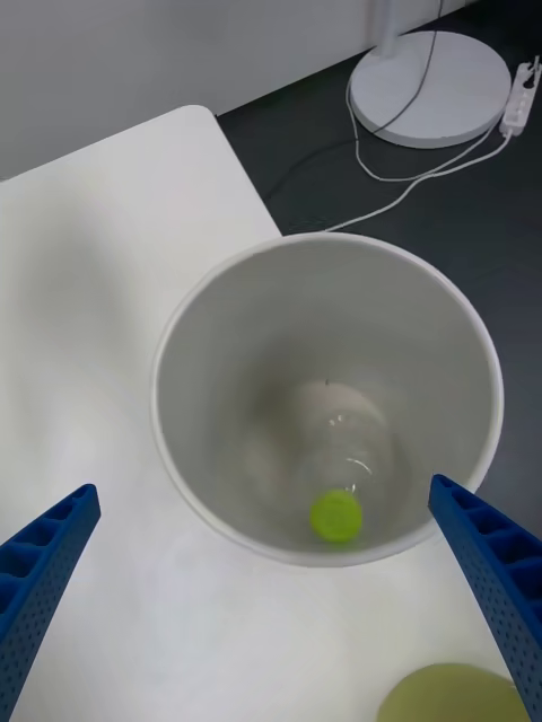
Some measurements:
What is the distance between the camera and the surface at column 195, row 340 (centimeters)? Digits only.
31.3

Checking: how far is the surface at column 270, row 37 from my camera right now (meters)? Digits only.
1.573

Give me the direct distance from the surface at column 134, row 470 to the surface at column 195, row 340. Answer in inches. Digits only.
9.6

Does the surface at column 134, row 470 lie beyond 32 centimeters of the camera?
yes

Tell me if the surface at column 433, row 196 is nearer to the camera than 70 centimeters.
no

